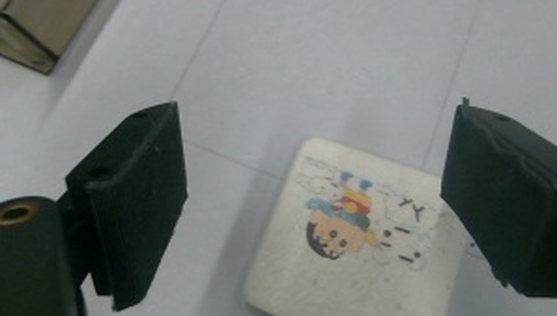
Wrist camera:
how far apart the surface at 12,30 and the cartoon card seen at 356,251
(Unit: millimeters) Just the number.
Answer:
134
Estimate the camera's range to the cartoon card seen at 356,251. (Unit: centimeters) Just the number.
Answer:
12.1
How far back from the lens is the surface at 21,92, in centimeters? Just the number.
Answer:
16.0
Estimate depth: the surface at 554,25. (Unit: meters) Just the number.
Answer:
0.145
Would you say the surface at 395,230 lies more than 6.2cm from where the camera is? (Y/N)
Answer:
Y
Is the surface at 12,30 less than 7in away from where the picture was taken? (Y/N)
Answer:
Y
